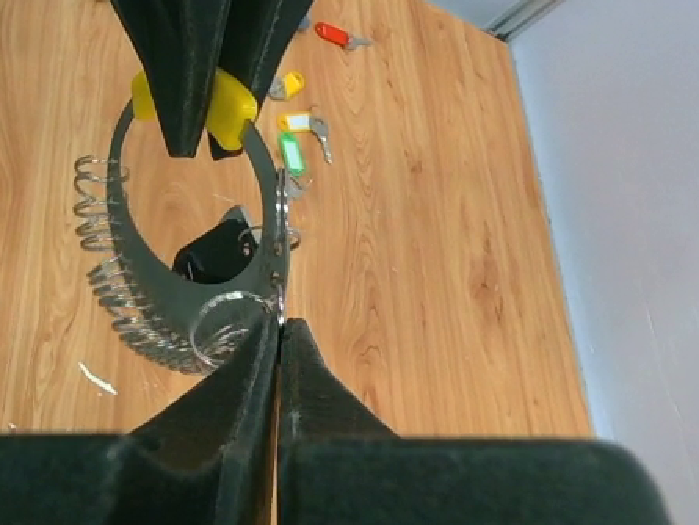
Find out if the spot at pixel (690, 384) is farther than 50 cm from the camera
yes

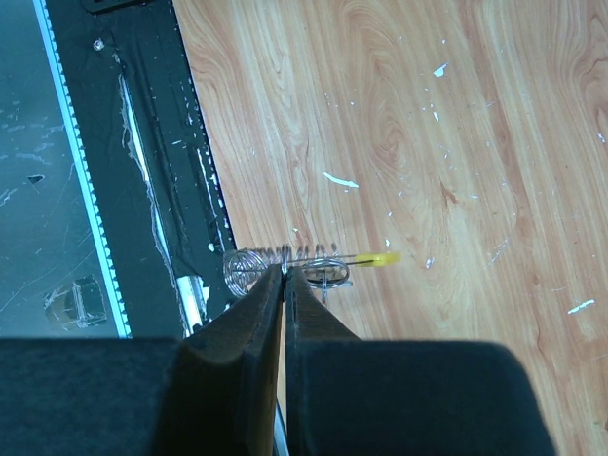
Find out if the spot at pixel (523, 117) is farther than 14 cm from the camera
yes

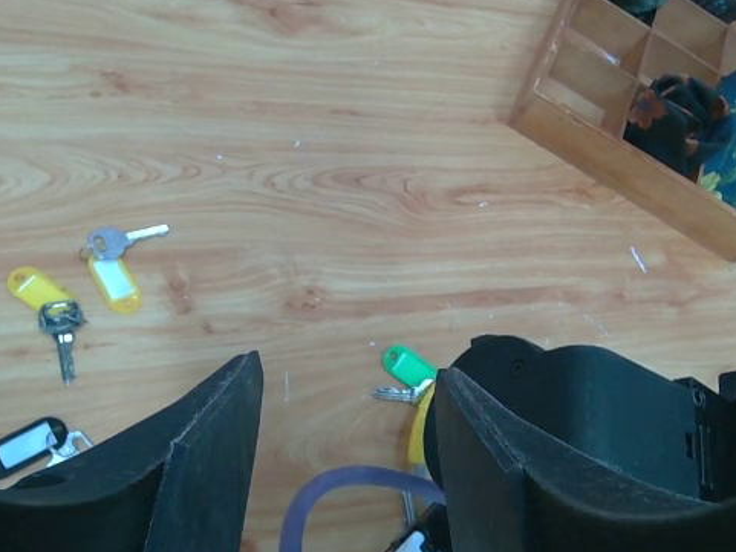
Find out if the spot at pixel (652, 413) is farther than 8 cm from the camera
yes

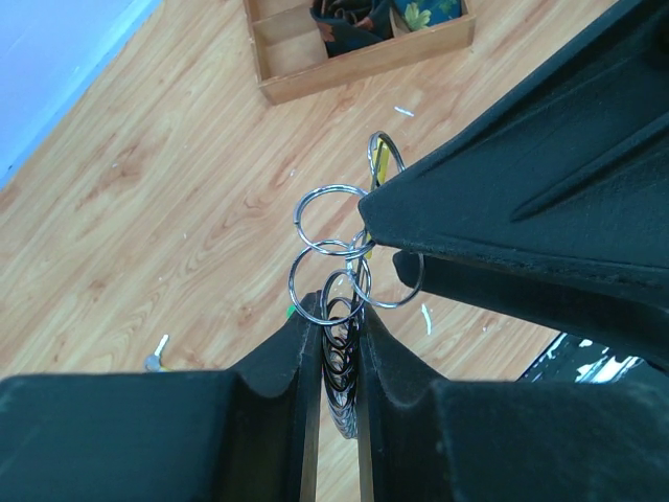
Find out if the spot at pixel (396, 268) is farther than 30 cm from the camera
no

